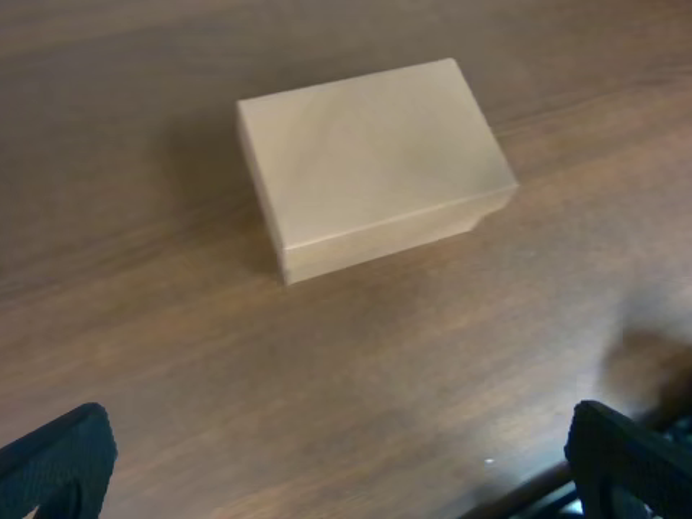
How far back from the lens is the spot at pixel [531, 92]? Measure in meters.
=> 0.545
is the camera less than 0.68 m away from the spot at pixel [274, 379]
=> yes
